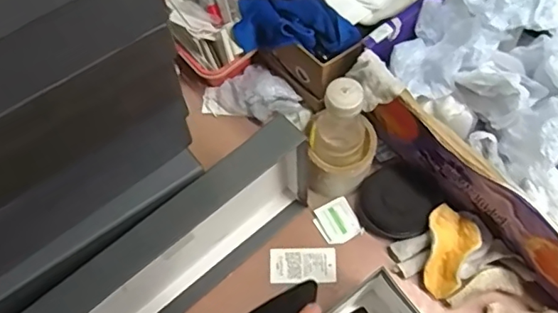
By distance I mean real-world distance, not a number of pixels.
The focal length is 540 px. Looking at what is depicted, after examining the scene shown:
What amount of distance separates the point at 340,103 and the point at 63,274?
12.01 inches

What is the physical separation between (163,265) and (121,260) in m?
0.17

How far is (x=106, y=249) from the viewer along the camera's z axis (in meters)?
0.49

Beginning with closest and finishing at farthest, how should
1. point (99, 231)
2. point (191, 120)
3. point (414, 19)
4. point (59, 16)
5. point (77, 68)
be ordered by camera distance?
point (59, 16), point (77, 68), point (99, 231), point (414, 19), point (191, 120)

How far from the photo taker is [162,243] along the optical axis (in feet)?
1.59

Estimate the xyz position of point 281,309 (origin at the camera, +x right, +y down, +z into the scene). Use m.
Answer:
(0.002, 0.121, 0.430)

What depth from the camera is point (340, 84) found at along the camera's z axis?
54.7 centimetres

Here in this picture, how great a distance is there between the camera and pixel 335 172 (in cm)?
63.8

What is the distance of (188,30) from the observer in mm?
694

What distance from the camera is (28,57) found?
0.981ft

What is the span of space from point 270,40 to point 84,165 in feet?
1.09

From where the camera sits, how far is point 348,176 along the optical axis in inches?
25.59

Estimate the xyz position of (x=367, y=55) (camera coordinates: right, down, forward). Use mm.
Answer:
(101, -116, 608)

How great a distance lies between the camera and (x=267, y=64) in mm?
756

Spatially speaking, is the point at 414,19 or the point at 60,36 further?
the point at 414,19

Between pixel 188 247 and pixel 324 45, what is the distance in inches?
11.89

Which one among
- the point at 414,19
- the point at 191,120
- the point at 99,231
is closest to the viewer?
the point at 99,231

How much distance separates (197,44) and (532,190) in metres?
0.45

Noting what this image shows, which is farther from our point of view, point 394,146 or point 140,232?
point 394,146

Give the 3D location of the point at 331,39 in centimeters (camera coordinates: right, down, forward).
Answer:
(6.7, -14.9, 67.3)

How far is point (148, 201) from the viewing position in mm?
503

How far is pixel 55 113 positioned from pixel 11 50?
66mm

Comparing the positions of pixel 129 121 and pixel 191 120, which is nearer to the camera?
pixel 129 121
